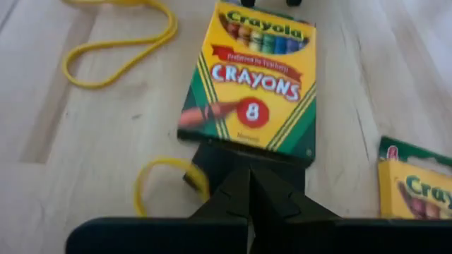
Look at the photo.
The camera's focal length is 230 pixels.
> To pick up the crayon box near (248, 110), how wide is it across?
6.9 centimetres
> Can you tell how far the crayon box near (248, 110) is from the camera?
11.8 centimetres
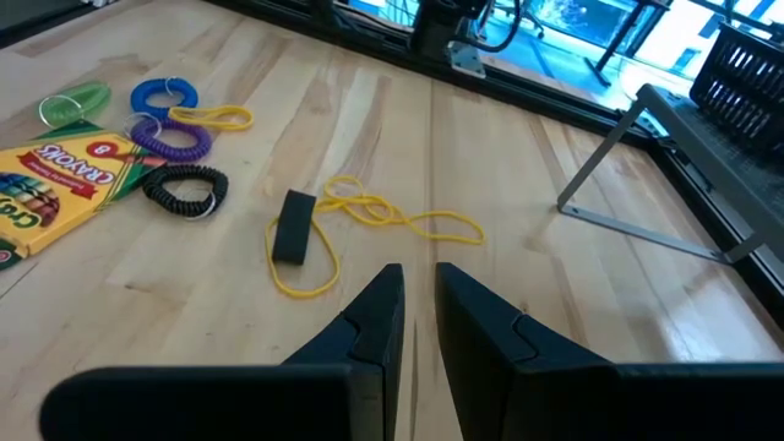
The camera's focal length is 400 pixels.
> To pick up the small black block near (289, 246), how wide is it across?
1.9 centimetres
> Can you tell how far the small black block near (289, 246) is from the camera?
25.0 centimetres
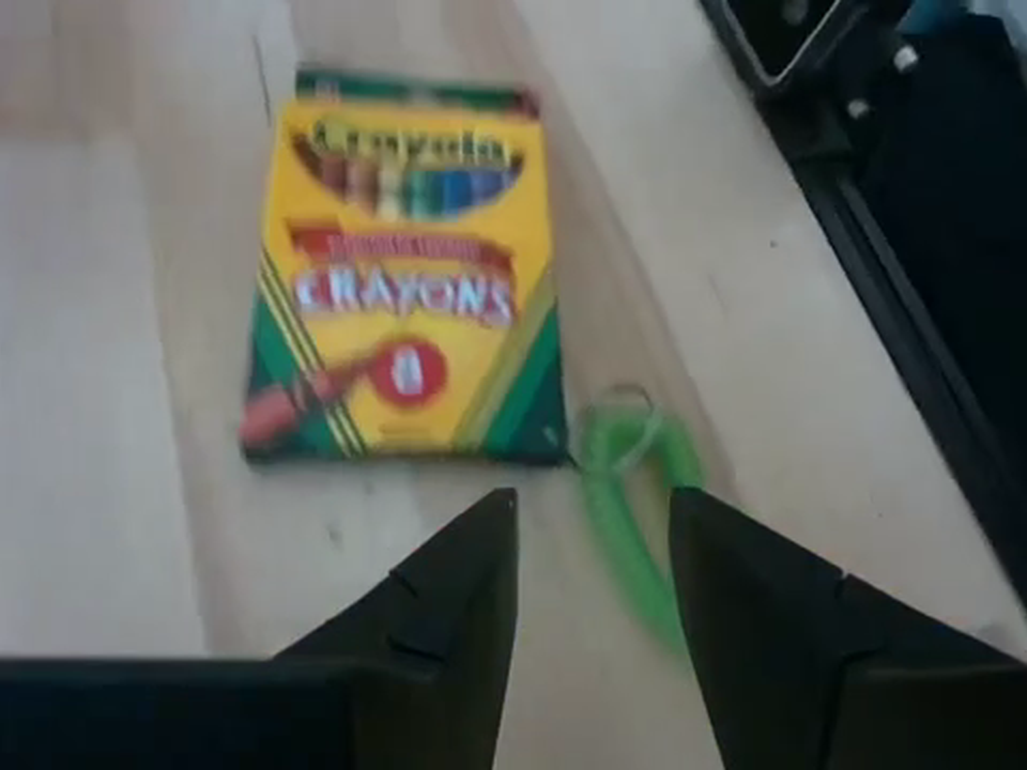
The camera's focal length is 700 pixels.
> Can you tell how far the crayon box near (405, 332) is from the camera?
15.7 centimetres
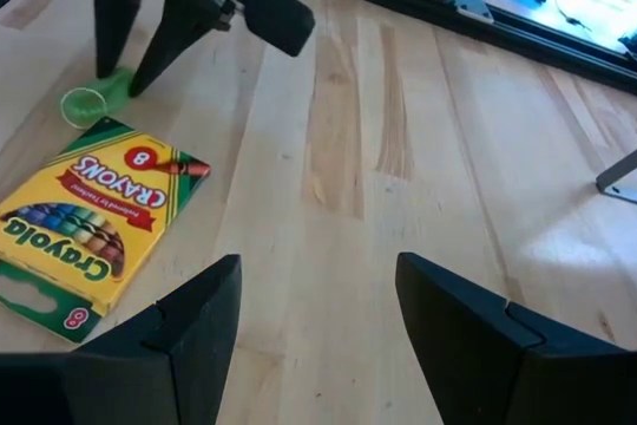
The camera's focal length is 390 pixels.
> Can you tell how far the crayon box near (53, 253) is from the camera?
16.9 centimetres
